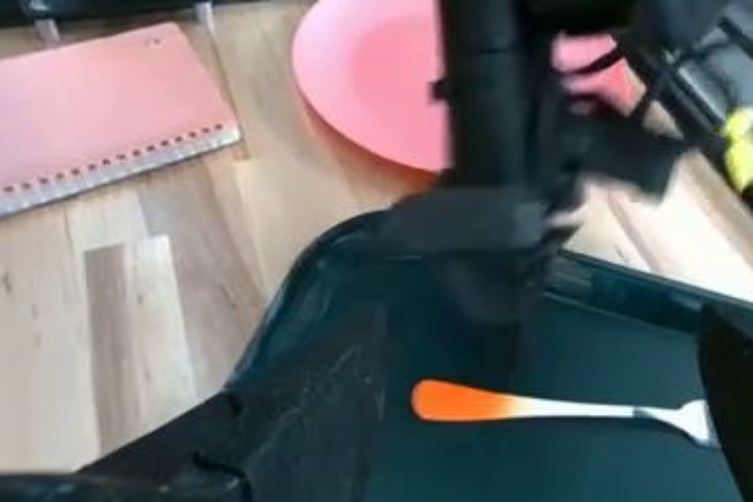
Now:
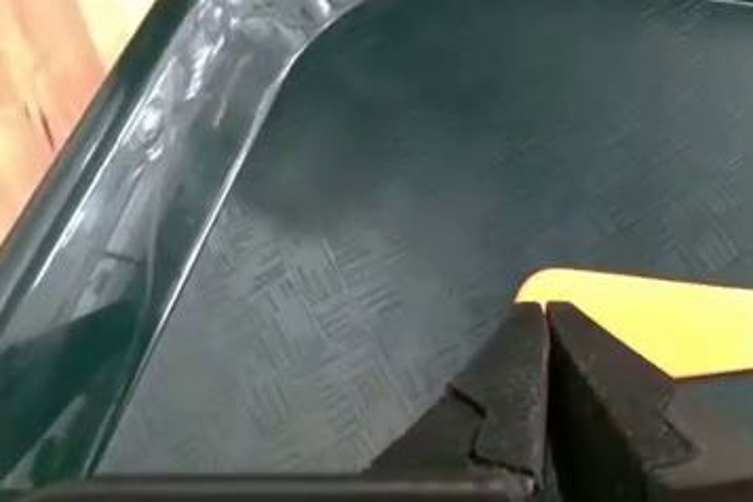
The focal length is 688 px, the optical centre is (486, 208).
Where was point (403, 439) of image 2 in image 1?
on the gripper
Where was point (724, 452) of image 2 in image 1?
on the gripper
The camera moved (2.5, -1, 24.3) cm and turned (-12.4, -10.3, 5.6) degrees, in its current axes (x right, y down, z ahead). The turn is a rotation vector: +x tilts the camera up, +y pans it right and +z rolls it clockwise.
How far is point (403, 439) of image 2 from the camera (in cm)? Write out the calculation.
Same point in image 1: it moves with the camera, so can't triangulate
Depth by eye ≈ 6.4 cm
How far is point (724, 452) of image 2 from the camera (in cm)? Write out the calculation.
Same point in image 1: it moves with the camera, so can't triangulate
Depth by eye ≈ 6.1 cm
